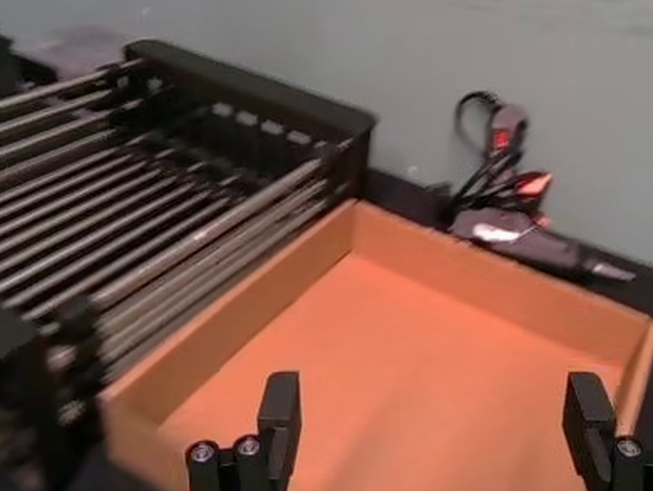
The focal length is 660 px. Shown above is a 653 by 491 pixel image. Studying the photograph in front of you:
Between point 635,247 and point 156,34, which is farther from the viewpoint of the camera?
point 156,34

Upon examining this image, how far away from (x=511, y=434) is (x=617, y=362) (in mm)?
87

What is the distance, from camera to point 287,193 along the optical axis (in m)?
0.386

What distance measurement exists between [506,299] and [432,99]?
0.176 m

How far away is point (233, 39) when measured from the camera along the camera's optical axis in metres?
0.578

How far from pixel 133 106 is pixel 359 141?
204 mm

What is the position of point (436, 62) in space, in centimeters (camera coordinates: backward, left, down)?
(-47.3, -8.1, -13.5)

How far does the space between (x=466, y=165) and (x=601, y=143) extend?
107 millimetres

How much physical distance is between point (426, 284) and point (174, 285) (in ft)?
0.552

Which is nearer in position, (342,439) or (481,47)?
(342,439)

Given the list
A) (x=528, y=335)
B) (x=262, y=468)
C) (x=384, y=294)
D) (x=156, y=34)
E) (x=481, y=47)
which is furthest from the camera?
(x=156, y=34)

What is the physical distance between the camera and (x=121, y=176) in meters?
0.493

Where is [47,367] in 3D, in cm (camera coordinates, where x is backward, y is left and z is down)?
(-26.4, 10.3, 4.5)

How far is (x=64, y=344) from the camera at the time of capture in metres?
0.281

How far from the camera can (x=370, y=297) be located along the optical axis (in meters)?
0.412

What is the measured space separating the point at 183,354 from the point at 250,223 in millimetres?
78

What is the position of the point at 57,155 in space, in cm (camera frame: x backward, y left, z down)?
(-48.2, 18.6, -6.4)

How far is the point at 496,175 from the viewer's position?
43.8cm

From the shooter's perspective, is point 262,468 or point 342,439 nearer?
point 262,468

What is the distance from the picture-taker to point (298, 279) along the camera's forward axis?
15.77 inches

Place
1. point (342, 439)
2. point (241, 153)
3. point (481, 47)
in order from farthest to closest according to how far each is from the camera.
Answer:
point (241, 153)
point (481, 47)
point (342, 439)

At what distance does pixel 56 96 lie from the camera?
18.74 inches

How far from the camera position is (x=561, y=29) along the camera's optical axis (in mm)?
408
